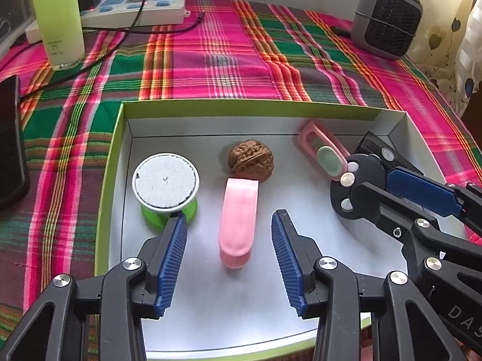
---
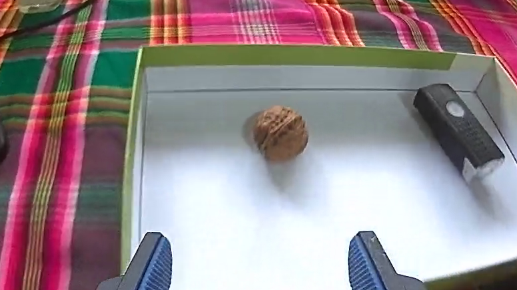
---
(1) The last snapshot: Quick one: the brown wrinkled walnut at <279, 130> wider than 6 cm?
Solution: No.
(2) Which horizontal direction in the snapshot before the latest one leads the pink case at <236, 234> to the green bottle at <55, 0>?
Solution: Left.
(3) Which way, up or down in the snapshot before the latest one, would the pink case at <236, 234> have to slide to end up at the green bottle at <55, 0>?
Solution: Up.
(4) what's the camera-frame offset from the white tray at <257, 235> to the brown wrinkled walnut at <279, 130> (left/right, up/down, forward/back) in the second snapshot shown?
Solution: Right by 1.1 cm, up by 4.9 cm, forward by 1.4 cm.
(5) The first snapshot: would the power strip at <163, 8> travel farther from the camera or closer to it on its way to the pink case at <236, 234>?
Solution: Closer.
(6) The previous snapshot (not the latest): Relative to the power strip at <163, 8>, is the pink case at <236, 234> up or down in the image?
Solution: Down.
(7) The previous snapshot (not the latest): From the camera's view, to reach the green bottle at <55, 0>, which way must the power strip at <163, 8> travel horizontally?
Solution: Left.
